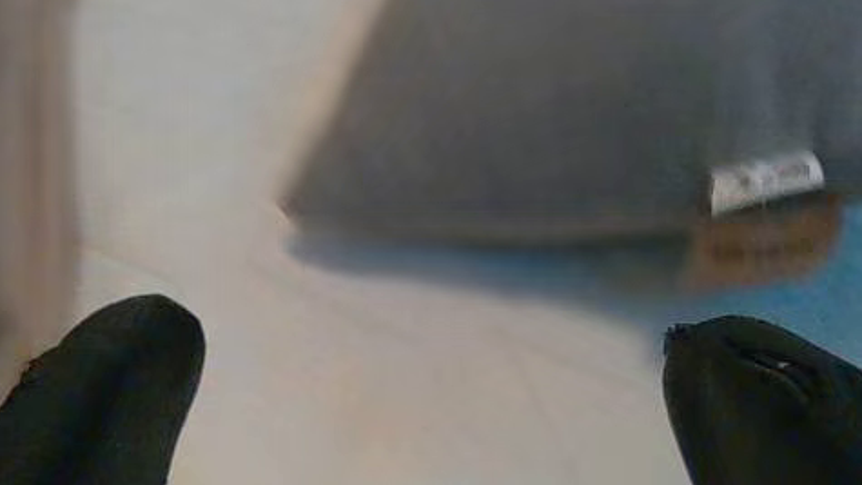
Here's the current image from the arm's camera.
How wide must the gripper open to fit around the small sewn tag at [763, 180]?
0.6 inches
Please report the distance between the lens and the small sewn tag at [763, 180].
8.9 inches
